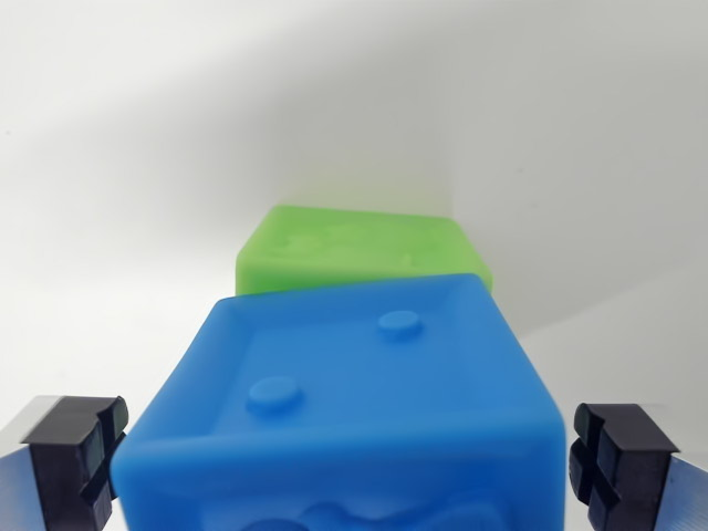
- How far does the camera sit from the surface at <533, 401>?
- 72 millimeters
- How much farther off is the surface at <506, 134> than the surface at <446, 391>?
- 78 millimeters
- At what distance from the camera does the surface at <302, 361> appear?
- 89 millimeters
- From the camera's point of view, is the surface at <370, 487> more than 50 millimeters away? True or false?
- true
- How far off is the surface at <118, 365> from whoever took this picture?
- 177 millimeters
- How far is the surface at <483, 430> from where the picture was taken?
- 69 millimeters
